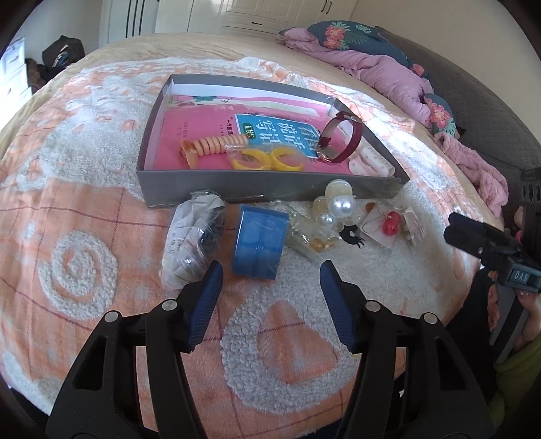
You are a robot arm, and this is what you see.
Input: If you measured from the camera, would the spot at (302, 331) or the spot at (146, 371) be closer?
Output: Between the spot at (302, 331) and the spot at (146, 371), the one closer to the camera is the spot at (146, 371).
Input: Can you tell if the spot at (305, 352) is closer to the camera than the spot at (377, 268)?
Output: yep
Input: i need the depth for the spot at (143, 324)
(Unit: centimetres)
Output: By my estimate, the spot at (143, 324) is 6.1 cm from the camera.
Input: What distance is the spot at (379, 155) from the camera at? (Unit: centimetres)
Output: From the lens, the spot at (379, 155) is about 23.6 cm away.
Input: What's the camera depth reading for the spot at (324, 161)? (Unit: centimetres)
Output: In camera coordinates, the spot at (324, 161) has a depth of 24.9 cm.
